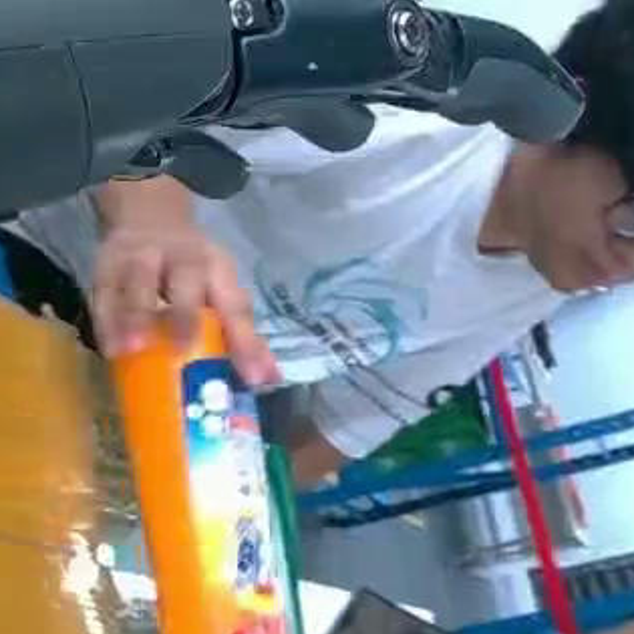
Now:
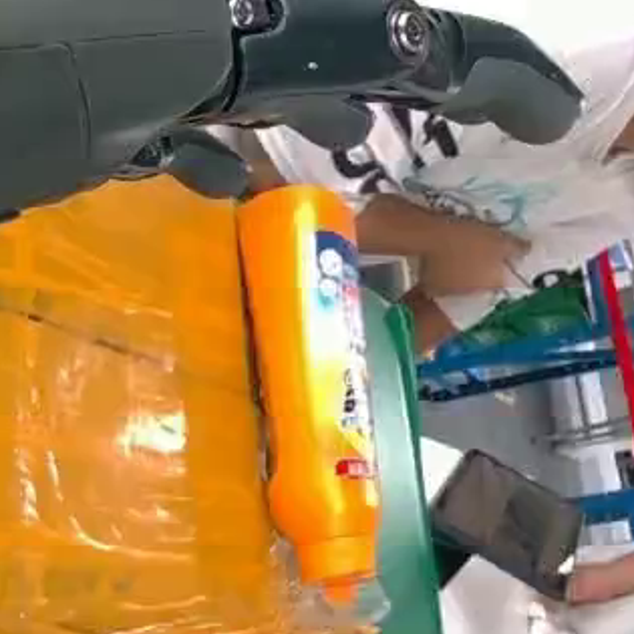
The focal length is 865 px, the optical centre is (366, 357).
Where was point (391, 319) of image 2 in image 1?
[269, 460]
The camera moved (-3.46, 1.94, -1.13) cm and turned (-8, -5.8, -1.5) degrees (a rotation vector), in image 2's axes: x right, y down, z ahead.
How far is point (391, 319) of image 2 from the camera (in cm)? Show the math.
Same point in image 1: (269, 460)
Lens distortion: small
Without the rotation = (269, 460) rotated by (8, 5.8, 1.5) degrees = (356, 337)
Shift in x = 356 - 391 = -35 px
Pixels from centre = 356 - 366 = -10 px
Depth = (focal length * move right - pixels from centre * move ahead) / shift = (865 * (-3.46) - (-10) * (-1.13)) / (-35) = (-2992.9 - 11.3) / (-35) = -3004.2 / (-35) = 85.8 cm
